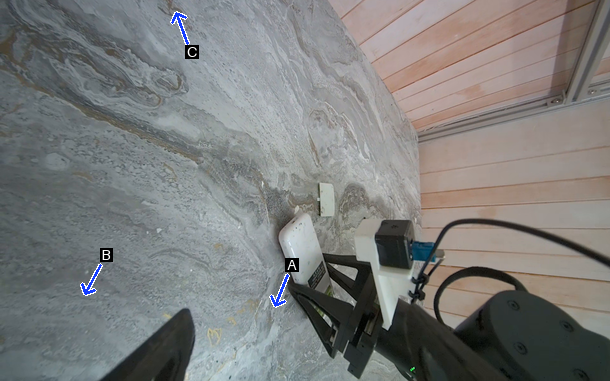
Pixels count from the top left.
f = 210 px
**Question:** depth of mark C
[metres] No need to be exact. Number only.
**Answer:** 0.19

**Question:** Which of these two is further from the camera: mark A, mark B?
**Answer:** mark A

